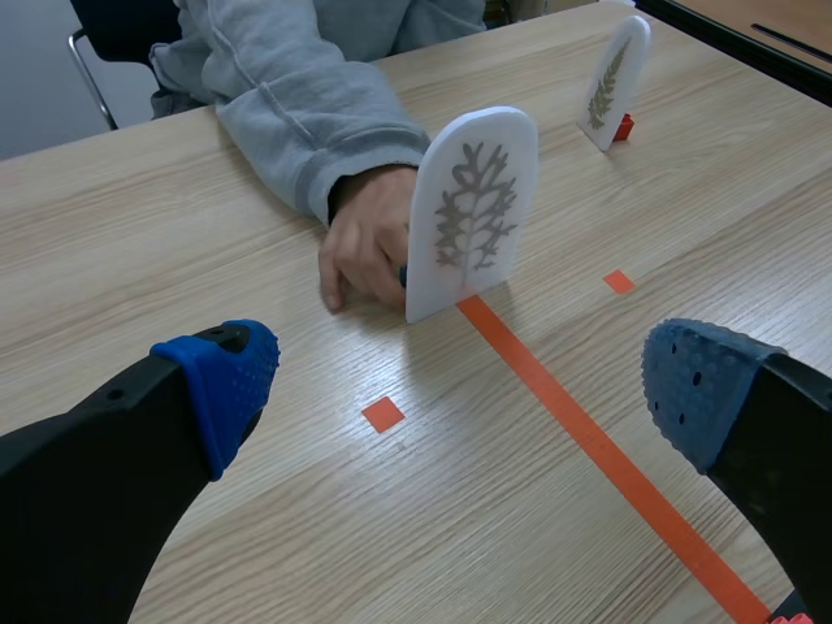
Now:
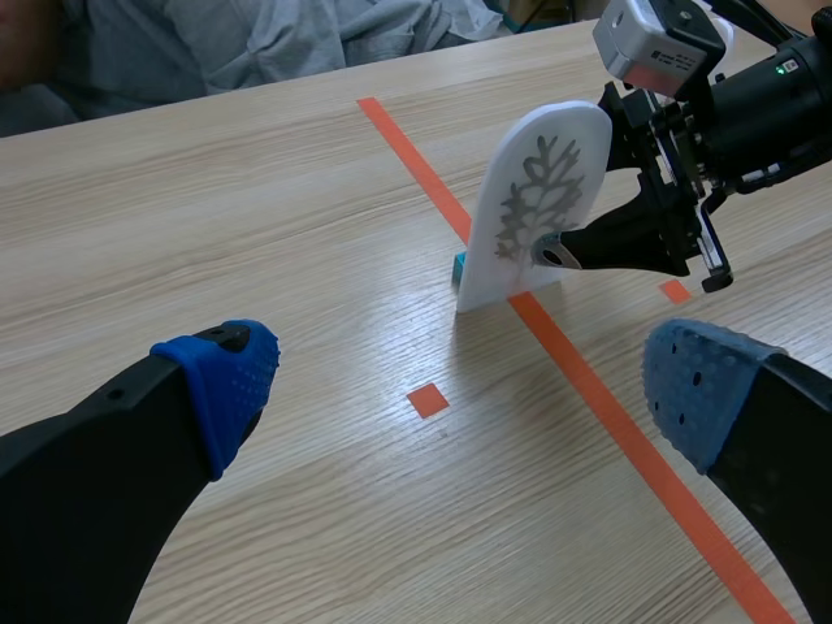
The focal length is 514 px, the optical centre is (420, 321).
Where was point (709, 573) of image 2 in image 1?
[670, 556]
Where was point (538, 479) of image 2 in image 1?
[498, 481]
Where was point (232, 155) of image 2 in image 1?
[167, 183]
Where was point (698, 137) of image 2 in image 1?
moved
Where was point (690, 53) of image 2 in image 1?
moved
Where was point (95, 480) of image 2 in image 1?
on the gripper
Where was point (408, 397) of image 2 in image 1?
[363, 413]
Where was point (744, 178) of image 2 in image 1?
moved
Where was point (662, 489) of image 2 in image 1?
[619, 478]
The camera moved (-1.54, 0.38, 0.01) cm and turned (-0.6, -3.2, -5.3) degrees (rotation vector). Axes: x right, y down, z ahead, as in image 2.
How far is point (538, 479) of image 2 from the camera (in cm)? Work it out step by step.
Same point in image 1: (498, 481)
Lens distortion: small
With the camera's turn undone = (498, 481) rotated by (0.6, 3.2, 5.3) degrees = (512, 484)
Disparity in x = 512 - 538 = -26 px
Pixels from centre = 512 - 420 = 92 px
Depth = (focal length * move right - pixels from centre * move ahead) / disparity = (514 * (-1.54) - 92 * 0.01) / (-26) = (-791.56 - 0.92) / (-26) = -792.48 / (-26) = 30.5 cm
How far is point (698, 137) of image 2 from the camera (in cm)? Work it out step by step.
Same point in image 1: it moved, so can't triangulate
Depth by eye ~ 26.6 cm
